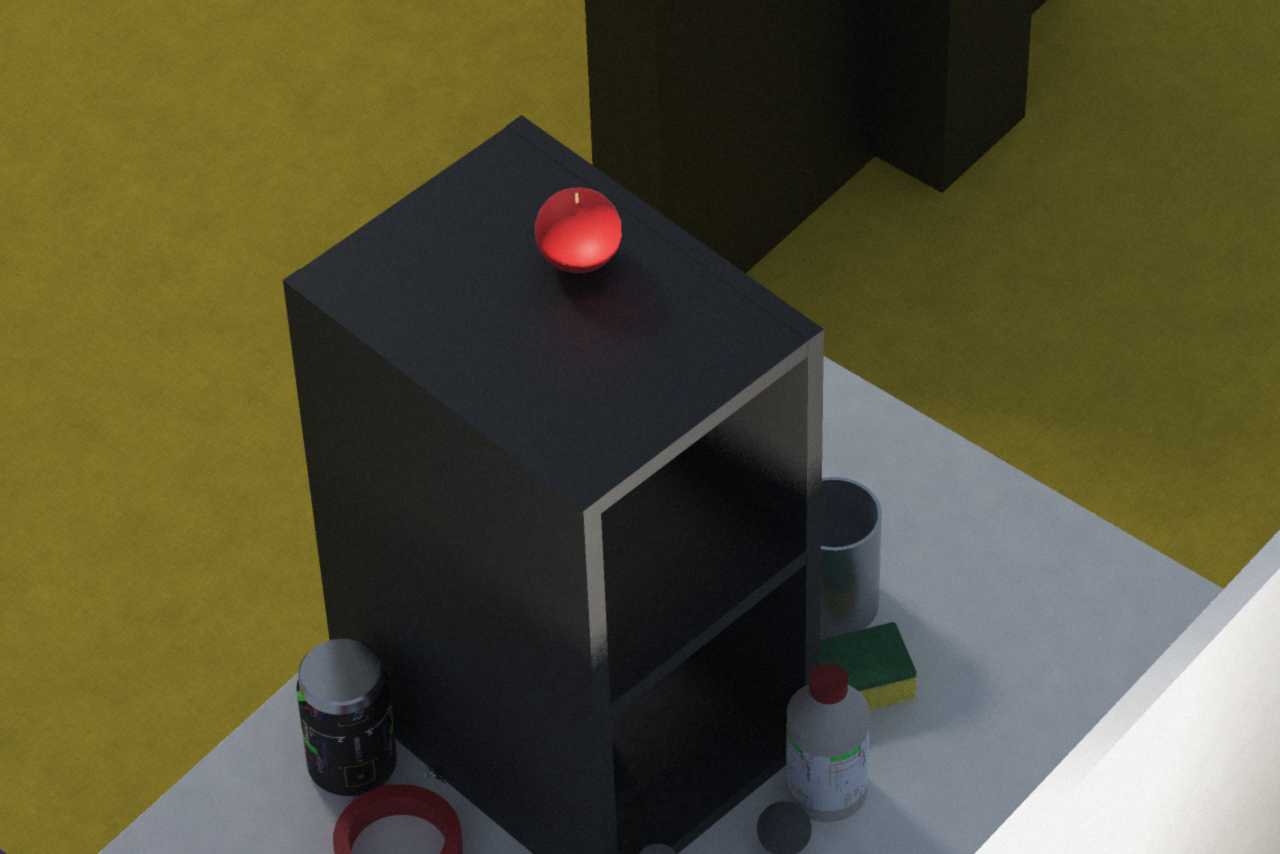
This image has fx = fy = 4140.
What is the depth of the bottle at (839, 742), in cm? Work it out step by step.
Actual size ≈ 6.3 cm
Edges: (787, 742), (868, 742)
Size in pixels = 868 − 787 = 81 px
Depth = focal length × actual size / size in pixels = 4140 × 6.3 / 81 = 322.0 cm
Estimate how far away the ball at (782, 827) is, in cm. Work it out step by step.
Actual size ≈ 4.2 cm
Edges: (757, 827), (811, 827)
Size in pixels = 811 − 757 = 54 px
Depth = focal length × actual size / size in pixels = 4140 × 4.2 / 54 = 322.0 cm
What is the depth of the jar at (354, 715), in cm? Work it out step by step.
Actual size ≈ 7.1 cm
Edges: (301, 722), (391, 711)
Size in pixels = √((391 − 301)² + (722 − 711)²) = 91 px
Depth = focal length × actual size / size in pixels = 4140 × 7.1 / 91 = 323.0 cm
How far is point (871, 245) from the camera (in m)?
4.617
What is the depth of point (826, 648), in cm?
332.8
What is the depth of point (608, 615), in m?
3.082
